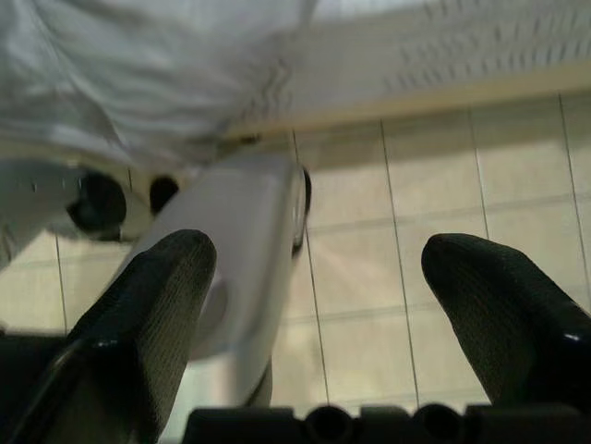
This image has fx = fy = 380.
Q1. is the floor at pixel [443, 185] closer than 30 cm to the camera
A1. no

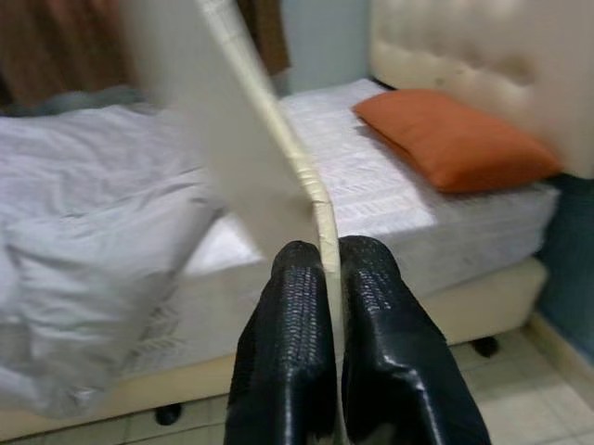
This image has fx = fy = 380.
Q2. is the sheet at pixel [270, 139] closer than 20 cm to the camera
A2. yes

